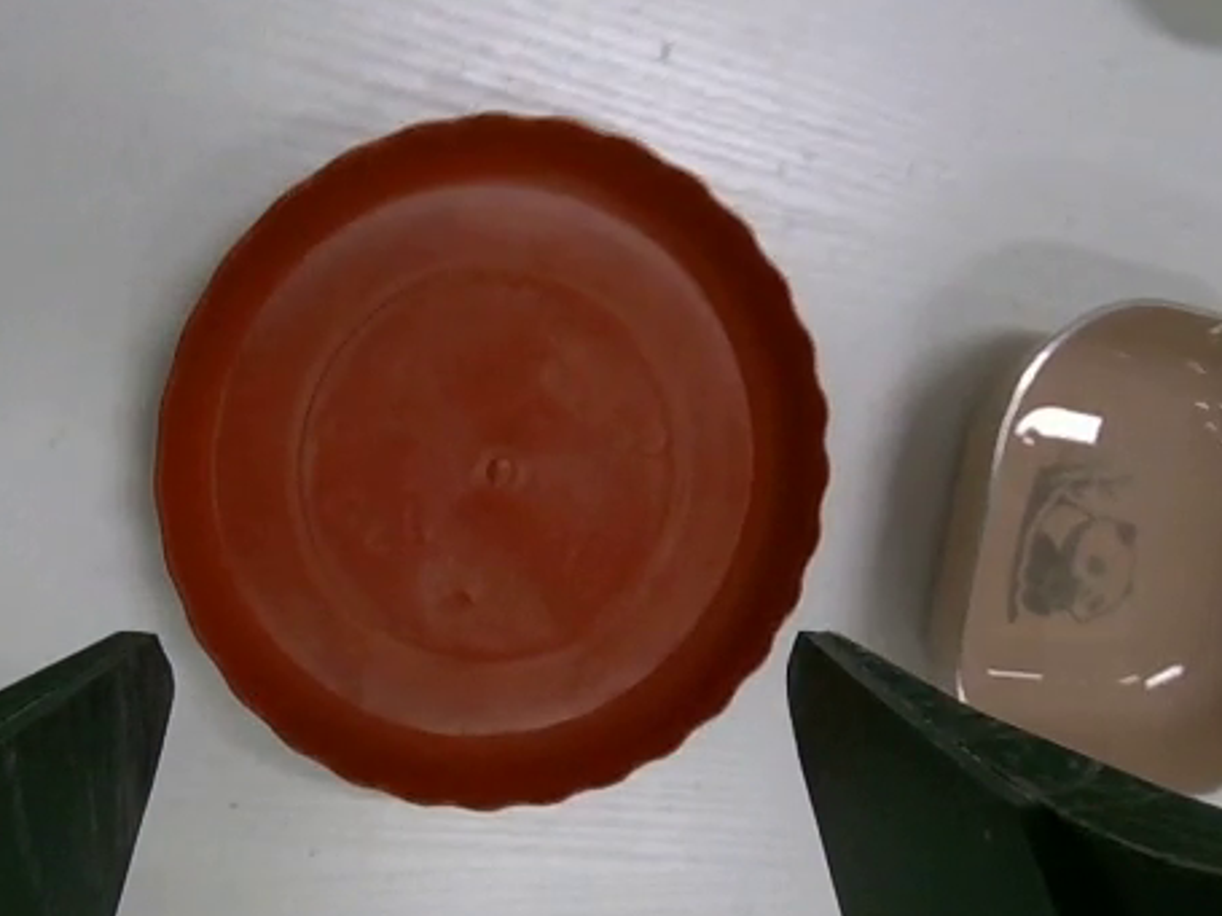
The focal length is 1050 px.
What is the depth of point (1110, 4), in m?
0.310
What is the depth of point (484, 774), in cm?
28.1
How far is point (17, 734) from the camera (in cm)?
10.6
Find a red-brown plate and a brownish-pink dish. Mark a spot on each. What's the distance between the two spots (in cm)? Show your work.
Red-brown plate: at (492, 468), depth ≈ 27.4 cm
Brownish-pink dish: at (1161, 482), depth ≈ 33.8 cm
Gap in the image plane ≈ 21.6 cm
Depth gap = 33.8 − 27.4 = 6.4 cm
Straight-line distance = √(gap in the image plane² + depth gap²) = √(21.6² + 6.4²) = 22.5 cm
